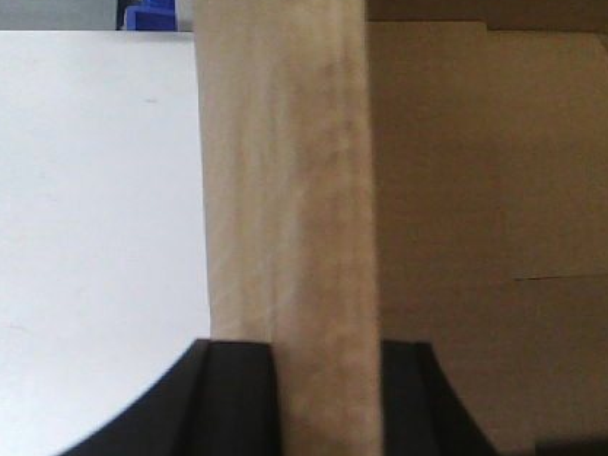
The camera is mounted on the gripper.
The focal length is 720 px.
- Depth reading at the surface at (327, 48)?
A. 3.3 in B. 2.4 in
- A
- depth of the surface at (166, 286)
A. 23.7 in B. 109.2 in C. 234.4 in D. 50.8 in
- A
- What's the as-the-crow-flies distance from the surface at (166, 286) to the surface at (327, 48)?
A. 21.1 in B. 33.2 in
- A
